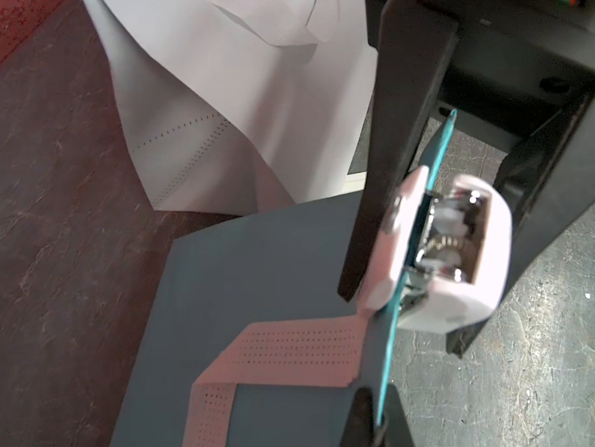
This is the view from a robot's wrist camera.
Depth of the spot at (x=94, y=254) from the viewer? (in centimeters)
roughly 36.4 cm
Could you estimate how far the spot at (x=123, y=287) is from the camera? (in centimeters)
roughly 35.0 cm
How distant is the spot at (x=123, y=287) from the spot at (x=574, y=164)? (in centimeters)
roughly 34.9 cm
The spot at (x=73, y=441) is how far from the camera? (in centimeters)
roughly 31.6 cm
What's the depth of the spot at (x=206, y=137) in this frame? (in centimeters)
roughly 28.9 cm
Work out which of the spot at (x=552, y=435) and the spot at (x=574, y=164) is closer to the camera.
the spot at (x=574, y=164)
What's the spatial distance between the spot at (x=206, y=137) and the spot at (x=552, y=435)? (in centimeters)
roughly 34.5 cm
Does the spot at (x=586, y=376) lie beyond 62 cm of the camera?
no
